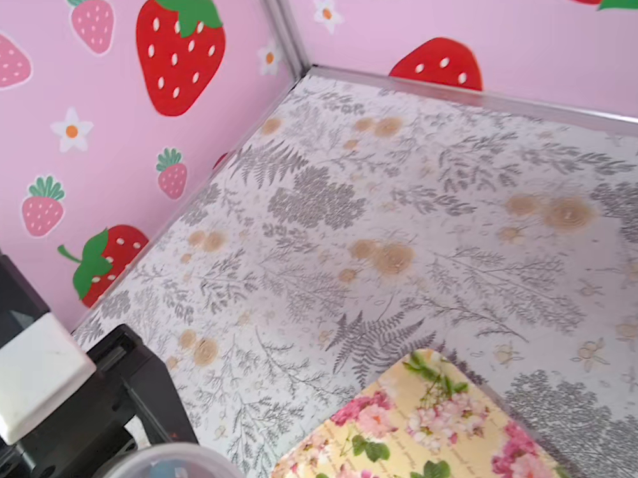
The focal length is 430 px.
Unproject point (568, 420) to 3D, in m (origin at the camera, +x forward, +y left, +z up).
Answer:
(0.408, -0.203, -0.145)

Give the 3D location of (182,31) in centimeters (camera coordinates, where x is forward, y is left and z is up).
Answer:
(70.5, 23.1, 32.0)

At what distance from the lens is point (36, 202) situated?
2.003ft

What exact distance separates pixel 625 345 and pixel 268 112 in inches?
26.05

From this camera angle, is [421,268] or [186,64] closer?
[421,268]

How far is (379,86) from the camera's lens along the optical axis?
75.5 centimetres

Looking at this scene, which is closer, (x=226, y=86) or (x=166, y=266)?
(x=166, y=266)

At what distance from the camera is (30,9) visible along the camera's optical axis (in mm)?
532

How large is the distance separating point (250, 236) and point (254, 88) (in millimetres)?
332

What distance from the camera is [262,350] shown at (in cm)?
53.2

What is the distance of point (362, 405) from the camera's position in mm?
450

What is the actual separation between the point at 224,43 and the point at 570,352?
0.663m

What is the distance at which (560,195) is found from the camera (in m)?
0.537

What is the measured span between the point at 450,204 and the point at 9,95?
1.990ft

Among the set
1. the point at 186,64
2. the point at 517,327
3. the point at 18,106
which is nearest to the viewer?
the point at 517,327

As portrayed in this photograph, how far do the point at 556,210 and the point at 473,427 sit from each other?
0.240 m

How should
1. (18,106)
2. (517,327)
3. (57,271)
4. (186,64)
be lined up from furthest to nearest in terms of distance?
(186,64)
(57,271)
(18,106)
(517,327)

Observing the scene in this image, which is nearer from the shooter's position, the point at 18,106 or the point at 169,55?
the point at 18,106

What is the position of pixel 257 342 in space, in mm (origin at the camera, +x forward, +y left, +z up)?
(541, 82, -125)

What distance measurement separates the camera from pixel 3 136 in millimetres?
549

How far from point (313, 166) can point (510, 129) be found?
0.838 feet

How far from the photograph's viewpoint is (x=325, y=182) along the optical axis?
26.38 inches

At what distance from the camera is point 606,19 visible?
1.744 ft
